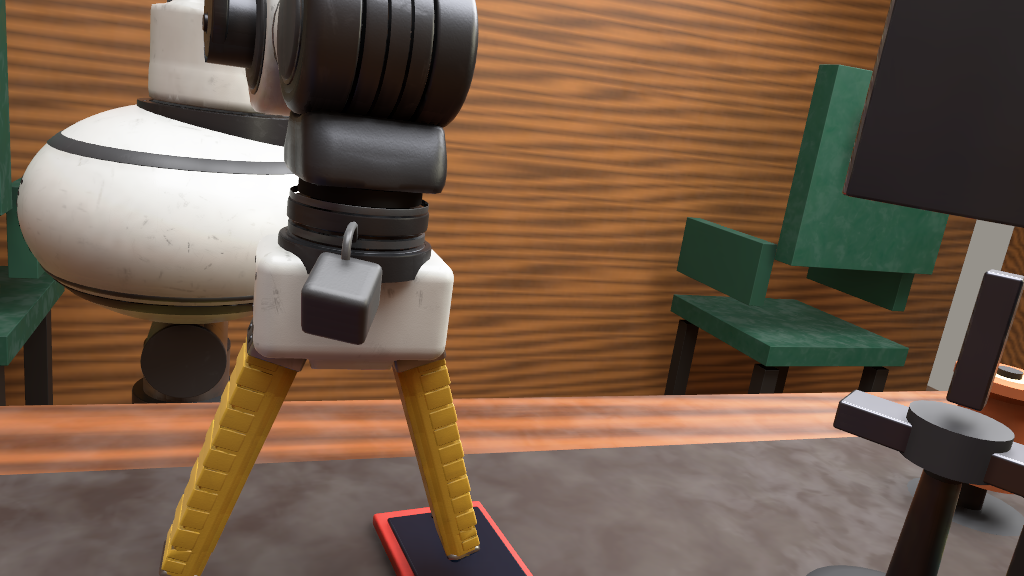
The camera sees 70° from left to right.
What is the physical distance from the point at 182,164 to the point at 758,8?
2220 mm

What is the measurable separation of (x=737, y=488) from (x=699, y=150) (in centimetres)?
207.8

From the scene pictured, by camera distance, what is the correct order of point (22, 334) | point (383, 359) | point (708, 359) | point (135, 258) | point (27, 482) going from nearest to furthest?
point (383, 359) < point (27, 482) < point (135, 258) < point (22, 334) < point (708, 359)

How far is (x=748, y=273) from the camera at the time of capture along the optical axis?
205.5 cm

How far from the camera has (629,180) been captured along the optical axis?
8.044ft

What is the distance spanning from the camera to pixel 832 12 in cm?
253.6

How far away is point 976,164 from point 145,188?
2.209ft

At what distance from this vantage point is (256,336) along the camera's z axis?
1.035 ft

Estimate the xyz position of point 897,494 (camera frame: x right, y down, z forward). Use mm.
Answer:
(325, 174, 616)

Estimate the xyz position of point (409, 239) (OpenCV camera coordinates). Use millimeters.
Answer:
(-46, -22, 325)

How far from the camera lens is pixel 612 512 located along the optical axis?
0.525m

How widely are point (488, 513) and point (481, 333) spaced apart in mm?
1926

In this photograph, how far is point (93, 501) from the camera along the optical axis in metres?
0.454

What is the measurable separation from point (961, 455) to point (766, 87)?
2369mm

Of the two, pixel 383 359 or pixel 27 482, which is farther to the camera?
pixel 27 482

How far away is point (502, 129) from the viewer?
2253mm

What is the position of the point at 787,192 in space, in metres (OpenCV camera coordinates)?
(1.014, -0.352, 2.687)

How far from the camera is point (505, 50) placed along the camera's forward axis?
218.8 cm

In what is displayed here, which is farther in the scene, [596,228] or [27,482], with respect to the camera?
[596,228]

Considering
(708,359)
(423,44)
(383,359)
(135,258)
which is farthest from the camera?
(708,359)

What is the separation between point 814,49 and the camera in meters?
2.553
